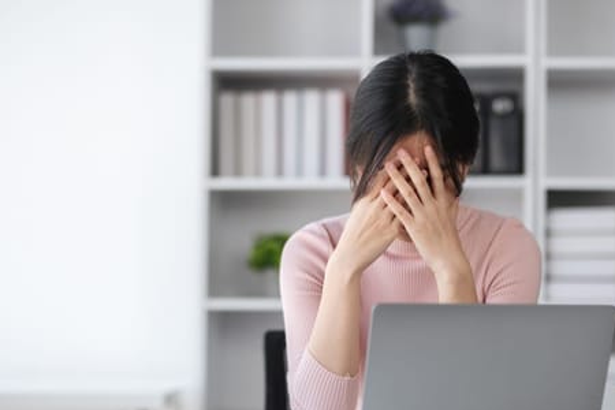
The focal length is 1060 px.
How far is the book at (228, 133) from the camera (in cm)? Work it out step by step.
Opposite edges: (228, 90), (227, 176)
True span ≈ 25.6 cm
Apparent span = √((228 − 227)² + (176 − 90)²) = 86 px
Distance from the camera = focal length × true span ÷ apparent span = 1060 × 25.6 ÷ 86 = 315.5 cm
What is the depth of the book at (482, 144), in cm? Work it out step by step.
Opposite edges: (482, 93), (477, 174)
True span ≈ 23.8 cm
Apparent span = √((482 − 477)² + (174 − 93)²) = 81 px
Distance from the camera = focal length × true span ÷ apparent span = 1060 × 23.8 ÷ 81 = 311.5 cm
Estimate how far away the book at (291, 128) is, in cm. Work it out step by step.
Opposite edges: (290, 90), (290, 177)
True span ≈ 25.8 cm
Apparent span = 177 − 90 = 87 px
Distance from the camera = focal length × true span ÷ apparent span = 1060 × 25.8 ÷ 87 = 314.3 cm
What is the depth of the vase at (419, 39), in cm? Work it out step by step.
Opposite edges: (401, 32), (437, 32)
True span ≈ 10.9 cm
Apparent span = 437 − 401 = 36 px
Distance from the camera = focal length × true span ÷ apparent span = 1060 × 10.9 ÷ 36 = 320.9 cm
